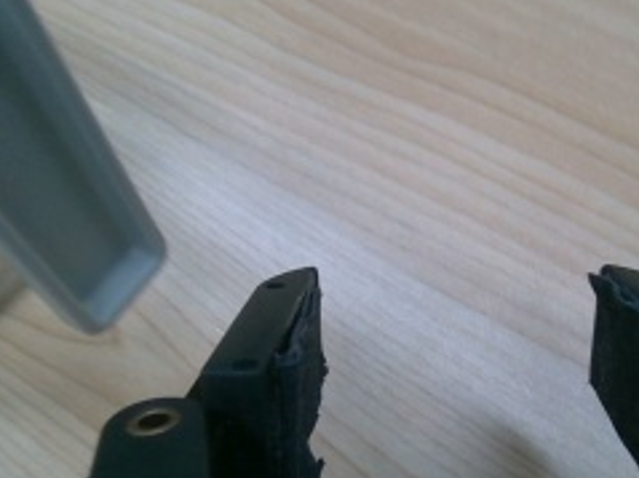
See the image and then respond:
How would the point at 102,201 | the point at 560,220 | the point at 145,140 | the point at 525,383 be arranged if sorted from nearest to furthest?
the point at 102,201
the point at 525,383
the point at 560,220
the point at 145,140

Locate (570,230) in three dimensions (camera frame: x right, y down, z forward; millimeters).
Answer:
(68, -2, 148)

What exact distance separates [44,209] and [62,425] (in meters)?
0.06

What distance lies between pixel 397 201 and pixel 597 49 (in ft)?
0.32

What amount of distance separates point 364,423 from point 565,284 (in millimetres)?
62

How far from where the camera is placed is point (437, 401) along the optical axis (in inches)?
4.94

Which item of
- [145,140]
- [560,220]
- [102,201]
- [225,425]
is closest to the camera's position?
[225,425]

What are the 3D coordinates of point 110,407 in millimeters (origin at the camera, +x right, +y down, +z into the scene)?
(-44, 36, 130)

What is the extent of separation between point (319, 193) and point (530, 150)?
0.06m

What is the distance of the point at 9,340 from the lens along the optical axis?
14.0 centimetres

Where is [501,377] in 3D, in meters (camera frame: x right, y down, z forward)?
(0.042, 0.032, 0.128)

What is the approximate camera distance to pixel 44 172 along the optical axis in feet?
0.30

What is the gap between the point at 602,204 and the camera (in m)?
0.15

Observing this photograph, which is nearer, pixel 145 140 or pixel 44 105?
pixel 44 105

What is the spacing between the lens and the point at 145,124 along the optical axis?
17.7 cm

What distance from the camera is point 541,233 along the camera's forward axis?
149 millimetres

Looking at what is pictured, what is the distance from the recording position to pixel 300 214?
156mm

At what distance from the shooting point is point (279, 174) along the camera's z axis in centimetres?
16.4

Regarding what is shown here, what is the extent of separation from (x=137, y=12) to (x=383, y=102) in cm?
9.1

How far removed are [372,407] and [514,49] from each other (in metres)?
0.13

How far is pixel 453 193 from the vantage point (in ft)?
0.52

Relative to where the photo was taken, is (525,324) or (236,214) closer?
(525,324)
